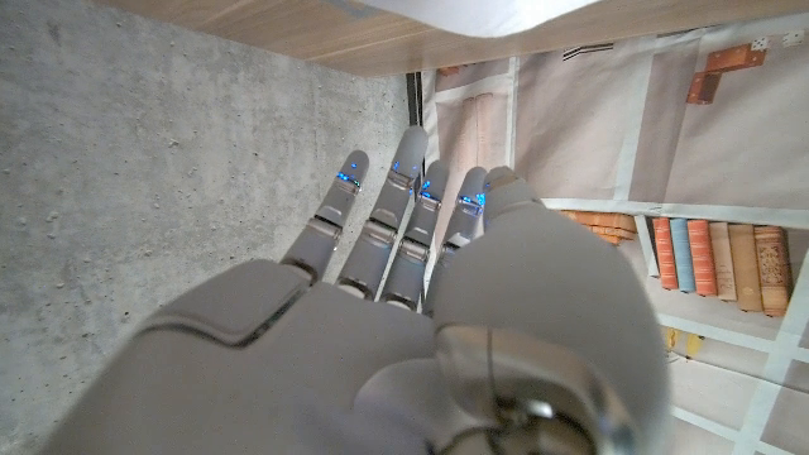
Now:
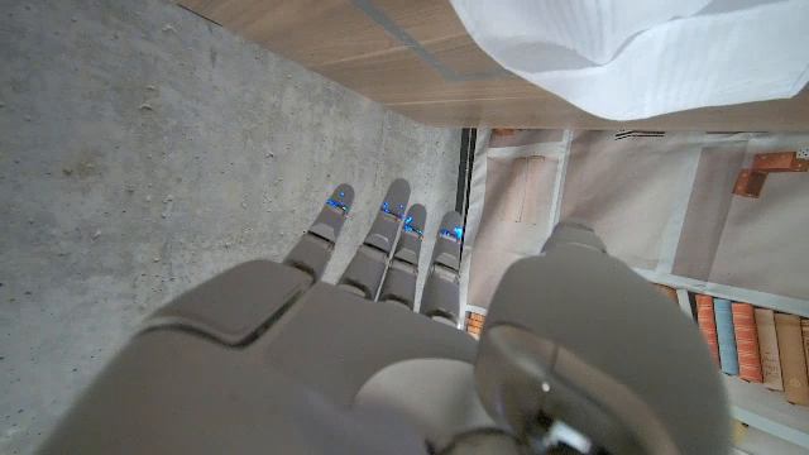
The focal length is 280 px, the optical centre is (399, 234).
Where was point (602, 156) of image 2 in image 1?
[551, 82]
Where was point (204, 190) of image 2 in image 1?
[96, 198]
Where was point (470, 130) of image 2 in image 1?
[415, 75]
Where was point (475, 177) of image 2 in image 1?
[427, 128]
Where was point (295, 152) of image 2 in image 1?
[206, 134]
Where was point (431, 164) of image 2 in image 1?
[379, 121]
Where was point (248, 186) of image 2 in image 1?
[155, 183]
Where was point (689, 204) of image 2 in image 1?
[642, 122]
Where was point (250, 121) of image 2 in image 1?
[135, 108]
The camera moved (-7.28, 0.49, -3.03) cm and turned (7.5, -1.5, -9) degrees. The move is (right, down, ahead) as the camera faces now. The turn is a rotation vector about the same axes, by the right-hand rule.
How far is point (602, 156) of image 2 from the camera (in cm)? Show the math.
Match in image 1: (551, 82)
Lens distortion: small, but non-square pixels can throw off triangulation
Estimated depth ~ 47.8 cm
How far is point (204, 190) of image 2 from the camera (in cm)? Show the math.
Match in image 1: (96, 198)
Lens distortion: small
With the camera's turn undone = (96, 198) rotated by (-7.5, 1.5, 9) degrees = (123, 191)
Shift in x = 123 - 204 = -81 px
Pixels from centre = 123 - 399 = -276 px
Depth = (focal length * move right - pixels from centre * move ahead) / shift = (280 * (-7.28) - (-276) * (-3.03)) / (-81) = (-2038.4 - 836.28) / (-81) = -2874.68 / (-81) = 35.5 cm
